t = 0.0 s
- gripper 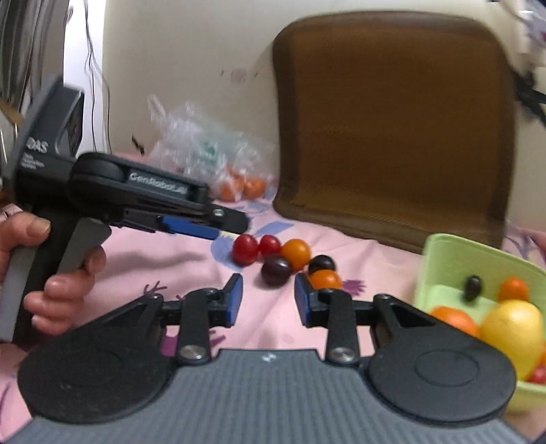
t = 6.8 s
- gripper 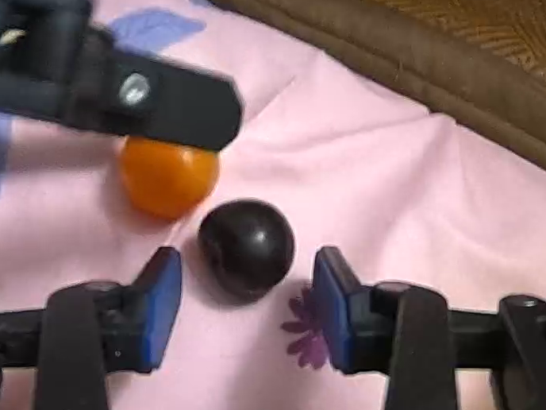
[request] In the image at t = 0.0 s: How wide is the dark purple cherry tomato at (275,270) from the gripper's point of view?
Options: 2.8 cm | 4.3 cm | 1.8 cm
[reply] 2.8 cm
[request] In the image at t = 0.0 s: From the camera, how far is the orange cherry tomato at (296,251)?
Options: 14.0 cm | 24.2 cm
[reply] 24.2 cm
